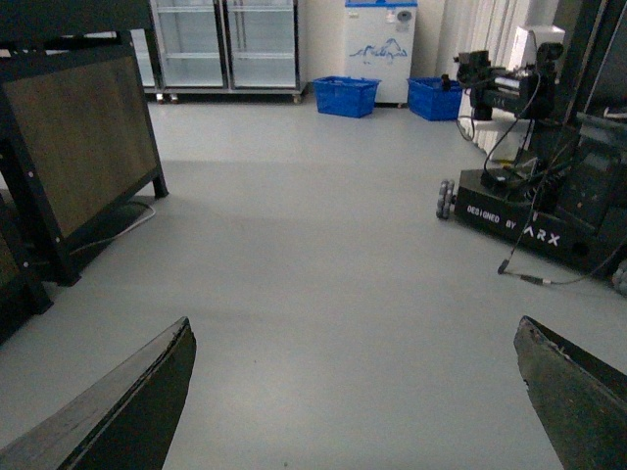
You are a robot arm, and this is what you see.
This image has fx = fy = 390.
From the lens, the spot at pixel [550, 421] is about 8.5 centimeters away.
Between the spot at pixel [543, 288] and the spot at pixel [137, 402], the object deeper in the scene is the spot at pixel [543, 288].
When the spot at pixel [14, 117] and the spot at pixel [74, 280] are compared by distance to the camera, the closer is the spot at pixel [14, 117].
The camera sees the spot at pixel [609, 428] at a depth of 7.2 centimeters.
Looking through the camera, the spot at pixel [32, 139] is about 100.9 centimeters away.
